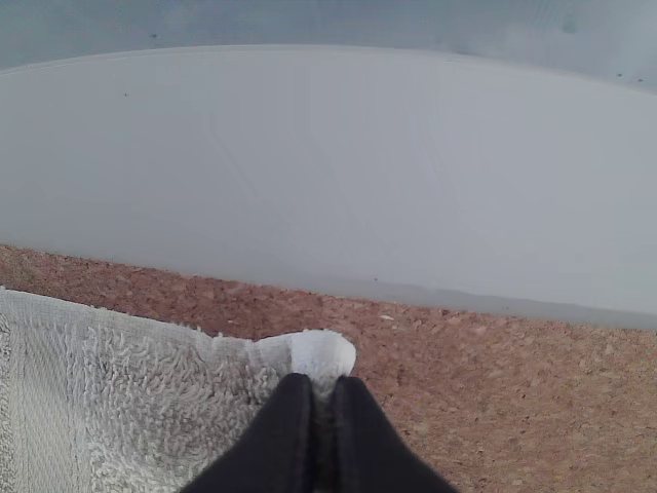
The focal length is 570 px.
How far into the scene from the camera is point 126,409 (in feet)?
0.37

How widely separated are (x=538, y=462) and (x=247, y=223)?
0.08 metres

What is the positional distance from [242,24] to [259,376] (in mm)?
84

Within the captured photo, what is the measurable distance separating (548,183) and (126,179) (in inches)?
3.79

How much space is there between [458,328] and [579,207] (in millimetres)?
37

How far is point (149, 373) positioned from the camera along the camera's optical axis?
11.3cm

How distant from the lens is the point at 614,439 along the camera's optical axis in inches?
3.89

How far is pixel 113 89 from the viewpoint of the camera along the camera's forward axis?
0.13 meters

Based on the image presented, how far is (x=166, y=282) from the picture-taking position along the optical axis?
11.6 centimetres

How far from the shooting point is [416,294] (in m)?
0.11

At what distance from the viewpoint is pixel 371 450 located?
0.206 feet

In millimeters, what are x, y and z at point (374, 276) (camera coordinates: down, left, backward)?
(4, -8, -114)

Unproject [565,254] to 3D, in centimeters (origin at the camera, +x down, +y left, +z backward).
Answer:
(-0.1, -4.7, -10.9)

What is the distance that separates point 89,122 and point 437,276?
0.312ft

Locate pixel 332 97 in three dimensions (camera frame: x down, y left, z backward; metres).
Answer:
(-0.036, 0.001, -0.121)

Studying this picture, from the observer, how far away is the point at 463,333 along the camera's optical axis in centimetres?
10.7

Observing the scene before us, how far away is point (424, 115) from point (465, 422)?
65 mm

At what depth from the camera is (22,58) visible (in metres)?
0.14
